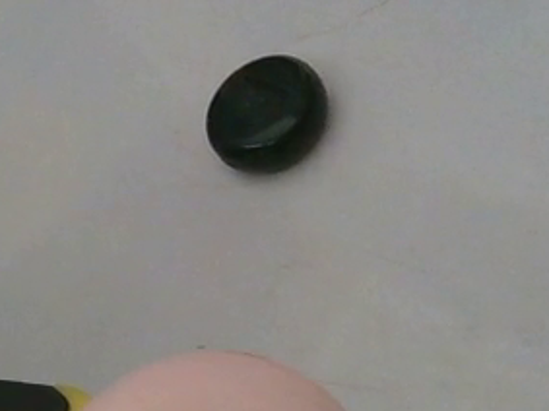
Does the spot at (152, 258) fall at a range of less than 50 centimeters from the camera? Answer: yes
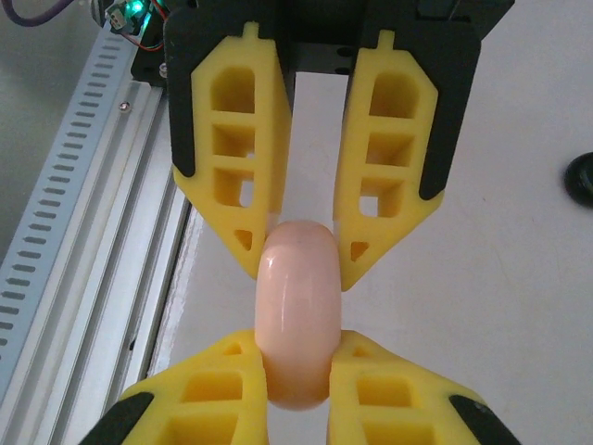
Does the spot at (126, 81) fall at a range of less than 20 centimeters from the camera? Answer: no
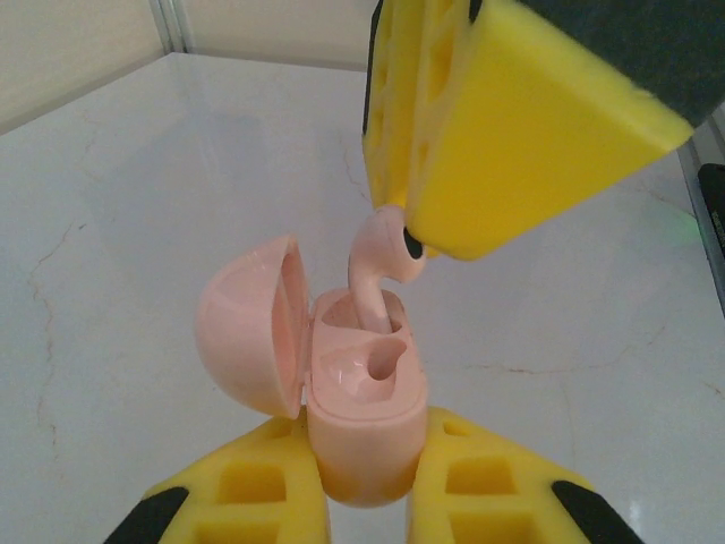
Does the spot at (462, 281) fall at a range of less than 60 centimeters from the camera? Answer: yes
